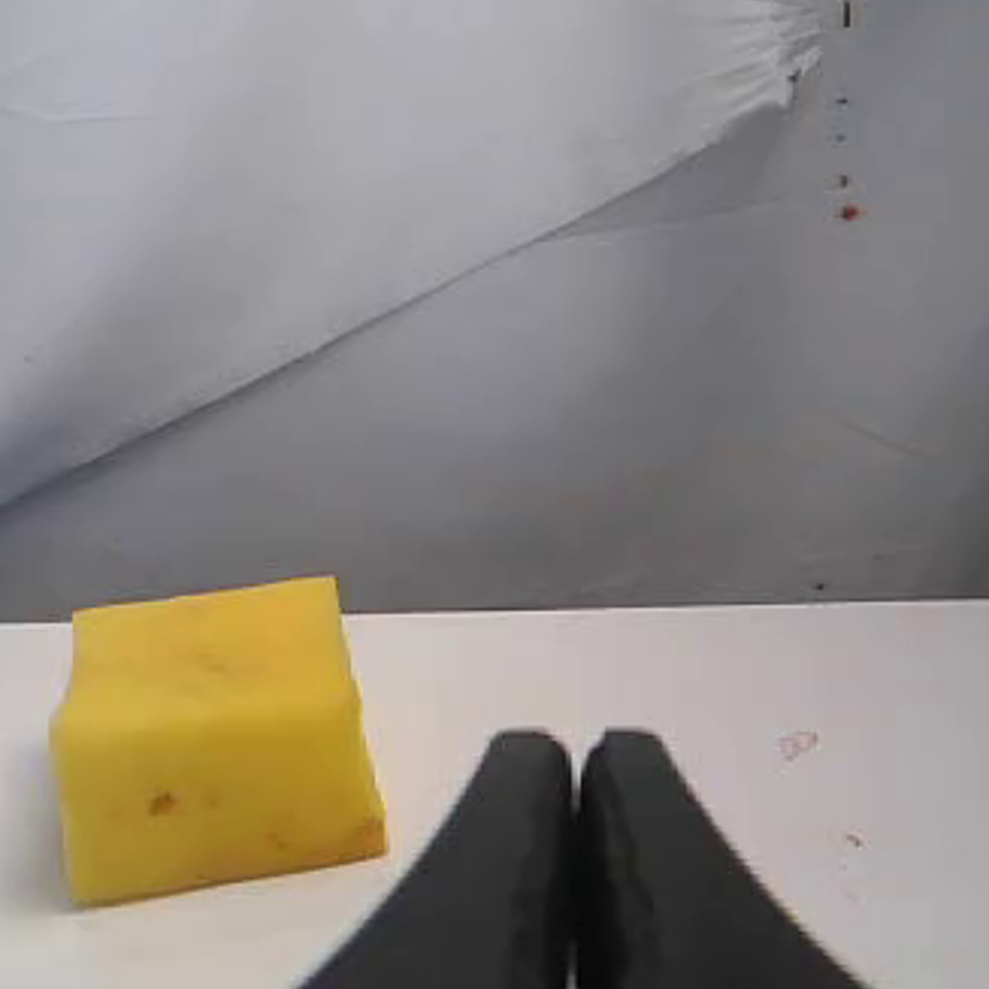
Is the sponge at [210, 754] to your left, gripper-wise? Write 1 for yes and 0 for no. 1
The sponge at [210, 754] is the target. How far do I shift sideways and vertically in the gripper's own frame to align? left by 0.113 m, down by 0.183 m
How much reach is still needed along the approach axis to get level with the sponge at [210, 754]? 0.342 m
